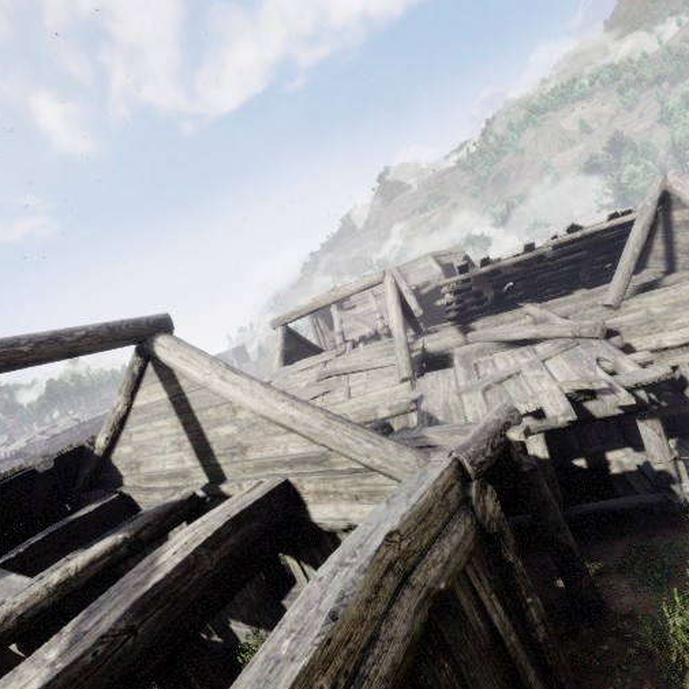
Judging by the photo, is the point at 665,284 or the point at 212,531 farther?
the point at 665,284

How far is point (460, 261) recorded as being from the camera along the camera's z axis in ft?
97.1

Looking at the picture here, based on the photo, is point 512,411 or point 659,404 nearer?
point 512,411

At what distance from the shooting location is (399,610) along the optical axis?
3.29 meters

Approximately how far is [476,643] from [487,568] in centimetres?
72

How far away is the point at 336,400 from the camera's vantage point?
13.1m

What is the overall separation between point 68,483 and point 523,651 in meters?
8.87

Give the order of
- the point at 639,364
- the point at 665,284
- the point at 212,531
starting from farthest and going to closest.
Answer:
1. the point at 665,284
2. the point at 639,364
3. the point at 212,531

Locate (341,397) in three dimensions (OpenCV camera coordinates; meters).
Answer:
(-0.09, 1.60, 13.08)

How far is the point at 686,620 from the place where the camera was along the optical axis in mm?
5761

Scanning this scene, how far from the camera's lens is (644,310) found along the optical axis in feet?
42.5

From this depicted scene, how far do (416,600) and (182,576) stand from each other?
2396 millimetres

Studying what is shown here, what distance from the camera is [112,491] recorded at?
28.0 ft

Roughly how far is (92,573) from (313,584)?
4031 millimetres

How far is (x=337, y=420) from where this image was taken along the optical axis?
5.32m

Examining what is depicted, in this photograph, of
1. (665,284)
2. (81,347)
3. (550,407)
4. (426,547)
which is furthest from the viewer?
(665,284)

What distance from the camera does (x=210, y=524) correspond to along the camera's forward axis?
499 centimetres

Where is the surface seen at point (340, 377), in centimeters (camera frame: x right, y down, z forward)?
(-14, 104, 1373)

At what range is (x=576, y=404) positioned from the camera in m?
9.35

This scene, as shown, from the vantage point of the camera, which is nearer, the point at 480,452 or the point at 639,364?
the point at 480,452

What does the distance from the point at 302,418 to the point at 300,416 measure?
30 millimetres

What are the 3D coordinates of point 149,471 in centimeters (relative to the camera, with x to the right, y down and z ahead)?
(-353, 230, 791)

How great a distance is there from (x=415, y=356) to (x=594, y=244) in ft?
25.8
